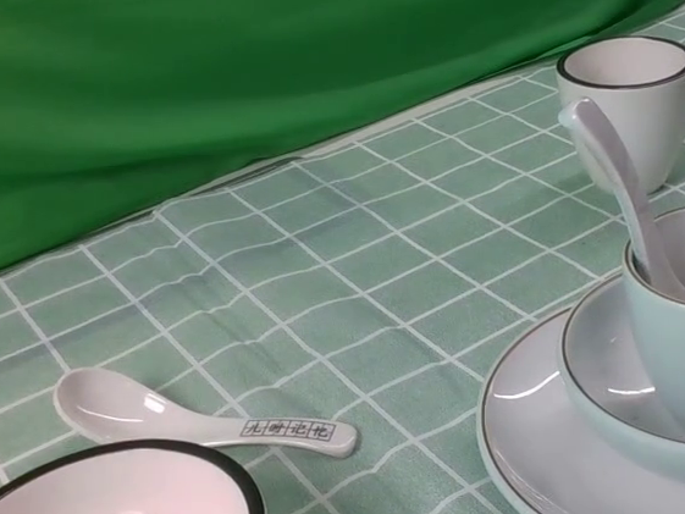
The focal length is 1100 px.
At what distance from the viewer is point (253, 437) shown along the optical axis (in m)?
0.482

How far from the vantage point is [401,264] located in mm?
596

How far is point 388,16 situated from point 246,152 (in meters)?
0.136

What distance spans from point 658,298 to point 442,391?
141mm

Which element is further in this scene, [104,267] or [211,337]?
[104,267]

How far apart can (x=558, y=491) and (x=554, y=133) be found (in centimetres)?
34.3

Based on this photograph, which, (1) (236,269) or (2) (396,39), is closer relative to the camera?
(1) (236,269)

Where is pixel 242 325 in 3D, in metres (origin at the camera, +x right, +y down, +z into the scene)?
(-0.050, 0.034, 0.569)

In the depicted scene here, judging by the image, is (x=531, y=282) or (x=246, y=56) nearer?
(x=531, y=282)

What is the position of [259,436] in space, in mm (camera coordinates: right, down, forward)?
(-35, 76, 481)

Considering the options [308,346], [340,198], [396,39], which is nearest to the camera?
[308,346]

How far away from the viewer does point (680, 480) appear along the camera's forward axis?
390mm

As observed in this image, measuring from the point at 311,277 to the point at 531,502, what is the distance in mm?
228

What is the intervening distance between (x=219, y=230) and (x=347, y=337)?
0.148 meters

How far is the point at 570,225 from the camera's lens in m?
0.601

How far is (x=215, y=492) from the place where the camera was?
0.400m

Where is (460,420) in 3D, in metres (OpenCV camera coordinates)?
(0.051, 0.071, 0.477)

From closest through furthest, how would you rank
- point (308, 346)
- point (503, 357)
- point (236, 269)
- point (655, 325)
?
point (655, 325) < point (503, 357) < point (308, 346) < point (236, 269)

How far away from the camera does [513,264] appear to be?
577 millimetres

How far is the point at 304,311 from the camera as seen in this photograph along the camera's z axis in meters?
0.567

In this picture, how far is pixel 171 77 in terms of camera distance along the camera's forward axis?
0.687 metres

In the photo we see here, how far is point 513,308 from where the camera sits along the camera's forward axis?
544 millimetres

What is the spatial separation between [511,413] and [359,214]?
22.6cm
